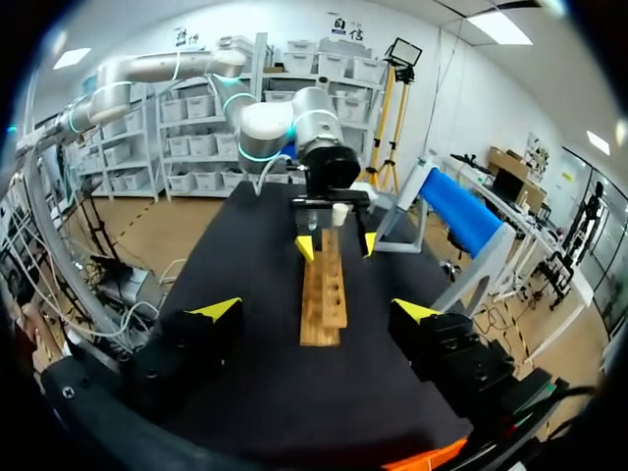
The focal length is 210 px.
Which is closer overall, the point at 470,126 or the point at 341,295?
the point at 341,295

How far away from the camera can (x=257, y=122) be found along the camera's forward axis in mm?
345

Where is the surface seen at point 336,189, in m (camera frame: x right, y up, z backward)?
(0.029, 0.064, -0.333)

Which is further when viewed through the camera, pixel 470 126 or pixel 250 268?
pixel 470 126

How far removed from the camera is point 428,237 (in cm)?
206.2

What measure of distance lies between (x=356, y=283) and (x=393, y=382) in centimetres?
24.0

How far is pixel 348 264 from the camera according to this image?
505mm

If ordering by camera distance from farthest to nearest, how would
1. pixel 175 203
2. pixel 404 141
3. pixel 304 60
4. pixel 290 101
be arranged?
pixel 404 141 > pixel 175 203 > pixel 304 60 > pixel 290 101

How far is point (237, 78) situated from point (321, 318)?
74.7 centimetres

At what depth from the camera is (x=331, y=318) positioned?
28.3 cm

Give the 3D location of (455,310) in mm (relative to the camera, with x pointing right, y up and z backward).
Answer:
(330, -195, -388)

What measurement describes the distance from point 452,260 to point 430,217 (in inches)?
32.99

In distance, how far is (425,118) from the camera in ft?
6.91

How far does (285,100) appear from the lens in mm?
1615

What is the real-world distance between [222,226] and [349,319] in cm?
44.5

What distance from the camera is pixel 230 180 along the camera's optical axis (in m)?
2.04

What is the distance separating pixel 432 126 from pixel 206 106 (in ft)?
8.76

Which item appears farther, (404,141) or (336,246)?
(404,141)

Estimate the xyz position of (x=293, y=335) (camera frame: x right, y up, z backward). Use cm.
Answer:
(-4.3, -19.0, -33.6)

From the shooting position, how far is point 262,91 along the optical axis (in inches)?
61.83

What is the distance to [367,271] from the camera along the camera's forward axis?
490mm

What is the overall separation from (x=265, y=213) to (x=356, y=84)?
5.305 ft

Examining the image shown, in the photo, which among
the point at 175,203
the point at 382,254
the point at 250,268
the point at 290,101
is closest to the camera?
the point at 290,101
